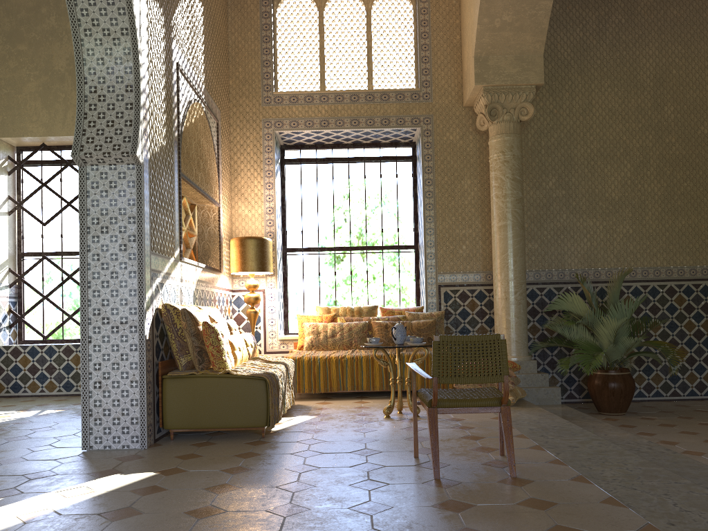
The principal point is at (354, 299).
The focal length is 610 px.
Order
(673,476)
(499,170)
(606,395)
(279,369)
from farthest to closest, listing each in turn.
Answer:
(499,170)
(606,395)
(279,369)
(673,476)

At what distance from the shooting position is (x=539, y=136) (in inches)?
462

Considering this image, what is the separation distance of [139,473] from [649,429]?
7.09m

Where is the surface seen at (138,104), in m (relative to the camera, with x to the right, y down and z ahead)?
(-2.34, -2.12, 6.66)

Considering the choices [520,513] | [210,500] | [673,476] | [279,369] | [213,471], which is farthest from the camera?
[279,369]

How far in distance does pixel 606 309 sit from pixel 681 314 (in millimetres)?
1884

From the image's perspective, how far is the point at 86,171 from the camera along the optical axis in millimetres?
6688

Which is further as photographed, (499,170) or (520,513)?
(499,170)

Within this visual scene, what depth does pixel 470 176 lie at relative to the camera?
11.7 metres

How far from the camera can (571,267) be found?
1167cm

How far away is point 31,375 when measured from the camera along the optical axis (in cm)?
1162

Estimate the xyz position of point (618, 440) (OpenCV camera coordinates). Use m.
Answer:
(3.19, 1.69, 7.39)

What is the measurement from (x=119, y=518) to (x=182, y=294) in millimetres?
4292

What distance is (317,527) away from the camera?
402cm

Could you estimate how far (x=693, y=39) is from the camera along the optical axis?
11789 millimetres

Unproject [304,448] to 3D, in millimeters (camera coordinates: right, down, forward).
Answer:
(-522, 1571, 6468)

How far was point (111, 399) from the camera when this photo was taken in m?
6.62

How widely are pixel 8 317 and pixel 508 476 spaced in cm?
1061

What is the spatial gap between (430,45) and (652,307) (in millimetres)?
6568

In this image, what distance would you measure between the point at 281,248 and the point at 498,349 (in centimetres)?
784

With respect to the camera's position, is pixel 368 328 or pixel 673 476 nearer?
pixel 673 476

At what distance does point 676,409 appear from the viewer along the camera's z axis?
10614 mm

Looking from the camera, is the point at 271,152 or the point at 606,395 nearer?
the point at 606,395
